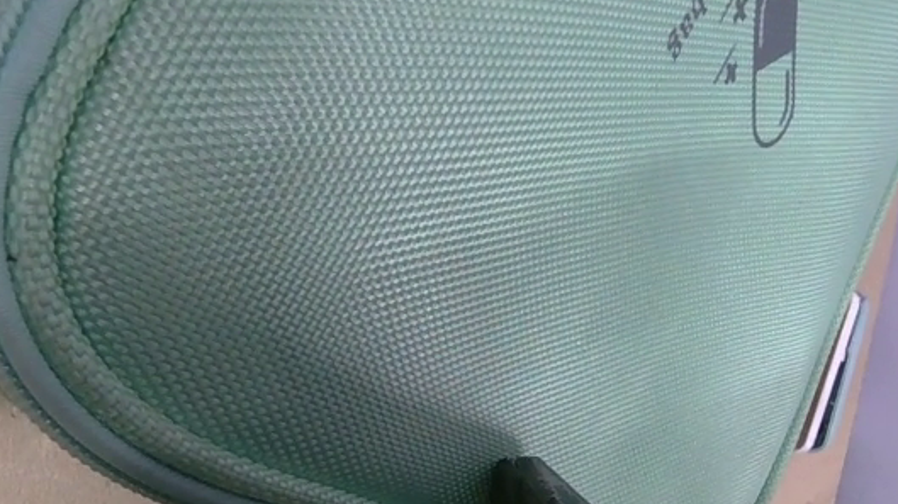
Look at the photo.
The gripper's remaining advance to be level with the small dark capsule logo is 96 mm.
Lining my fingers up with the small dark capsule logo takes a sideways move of 90 mm right.
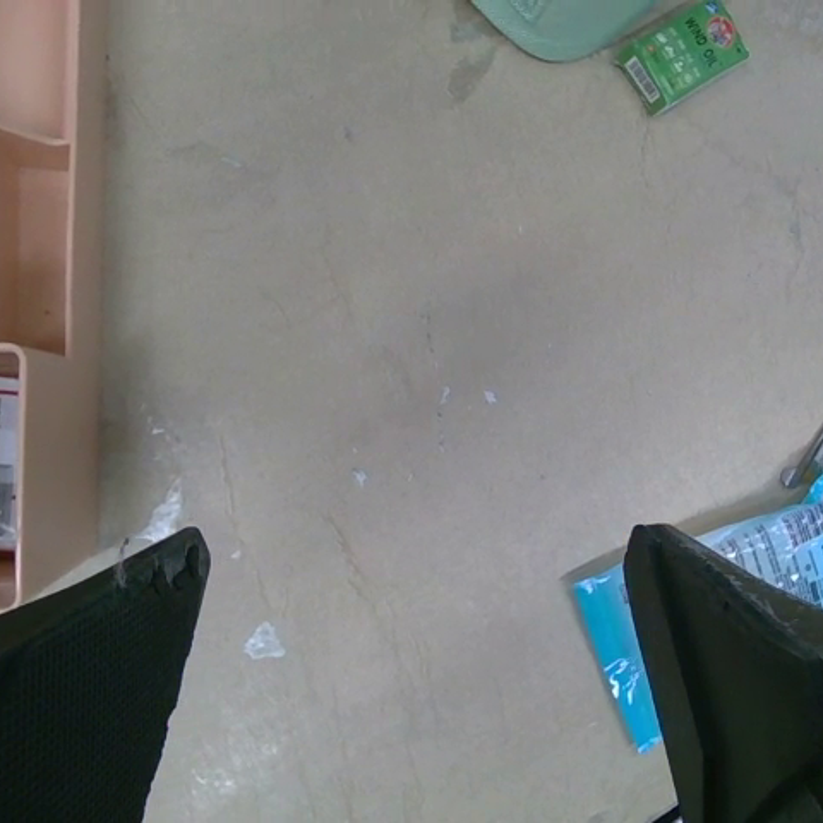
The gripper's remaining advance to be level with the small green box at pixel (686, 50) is 284 mm.
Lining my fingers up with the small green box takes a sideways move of 112 mm right.
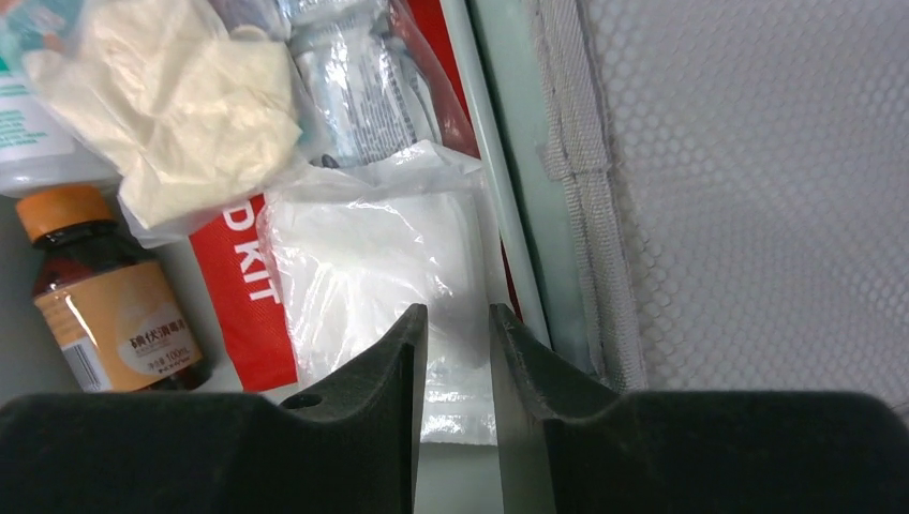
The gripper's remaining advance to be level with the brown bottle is 21 mm.
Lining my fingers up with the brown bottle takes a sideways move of 140 mm left.
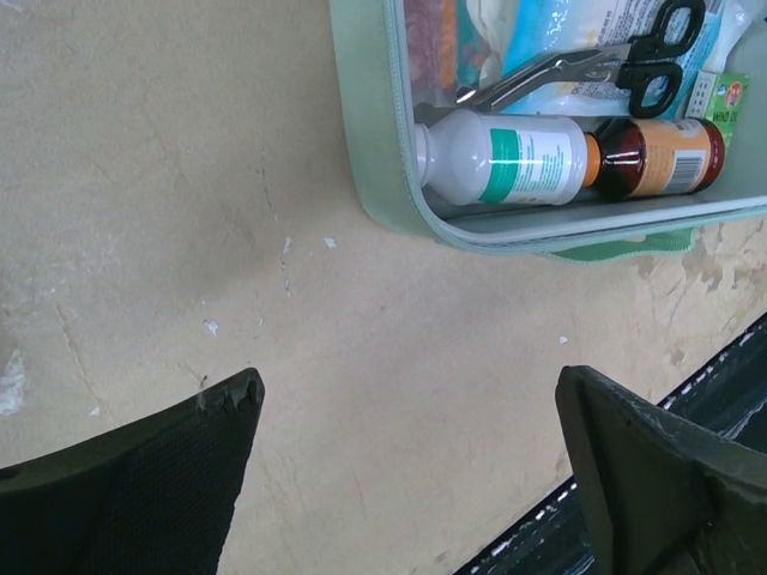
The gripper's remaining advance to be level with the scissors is 186 mm.
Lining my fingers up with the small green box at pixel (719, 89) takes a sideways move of 168 mm right.
